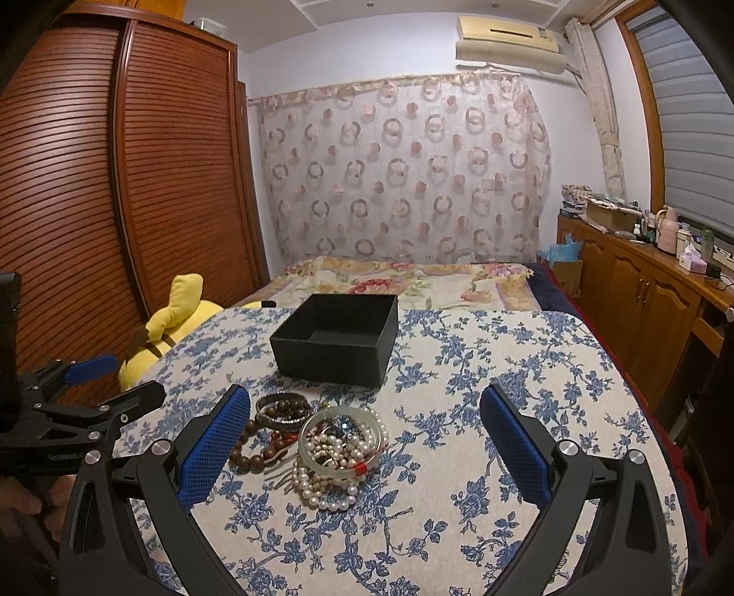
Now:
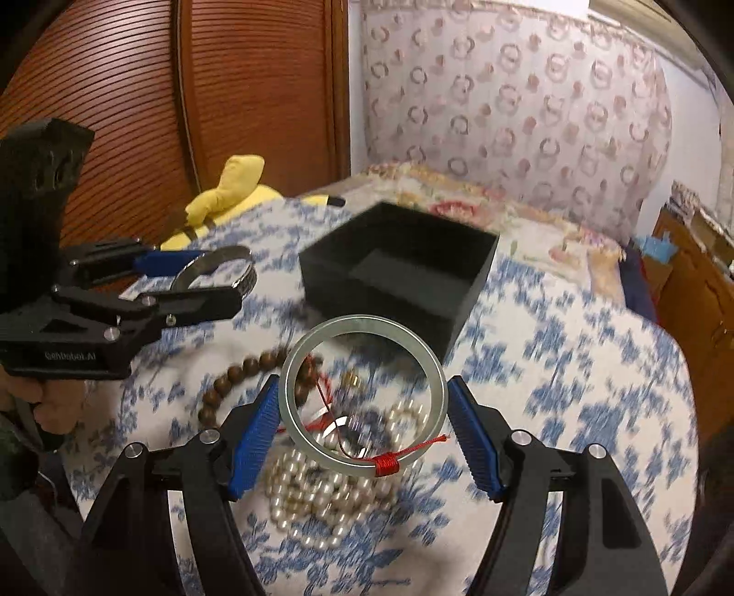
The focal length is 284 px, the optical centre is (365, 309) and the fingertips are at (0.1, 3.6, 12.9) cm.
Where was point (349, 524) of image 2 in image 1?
[356, 485]
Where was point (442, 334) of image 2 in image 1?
[375, 367]
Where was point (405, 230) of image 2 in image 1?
[332, 312]
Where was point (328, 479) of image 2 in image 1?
[333, 461]
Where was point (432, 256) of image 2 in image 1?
[356, 324]
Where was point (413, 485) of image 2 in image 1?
[387, 452]
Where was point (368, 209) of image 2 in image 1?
[304, 302]
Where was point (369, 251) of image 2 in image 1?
[312, 332]
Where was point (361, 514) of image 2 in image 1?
[362, 476]
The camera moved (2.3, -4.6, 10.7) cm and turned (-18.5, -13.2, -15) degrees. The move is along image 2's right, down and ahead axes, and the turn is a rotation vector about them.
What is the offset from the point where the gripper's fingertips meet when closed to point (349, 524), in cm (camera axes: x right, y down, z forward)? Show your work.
In image 1: (356, 485)
Lens distortion: too large to triangulate
Depth by eye ≈ 12.1 cm
Right of the camera ≈ -0.9 cm
Down from the camera ≈ 11.7 cm
Offset = (right, down, depth) − fingertips = (-0.9, 11.7, 12.1) − (0.1, 3.6, 12.9) = (-1.0, 8.1, -0.8) cm
Between the fingers? no
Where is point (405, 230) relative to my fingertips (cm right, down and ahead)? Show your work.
In image 1: (332, 312)
Lens distortion: too large to triangulate
Depth by eye ≈ 29.1 cm
Right of the camera ≈ 4.3 cm
Down from the camera ≈ -8.4 cm
Offset = (right, down, depth) − fingertips = (4.3, -8.4, 29.1) − (0.1, 3.6, 12.9) = (4.2, -12.0, 16.2) cm
Between the fingers? no
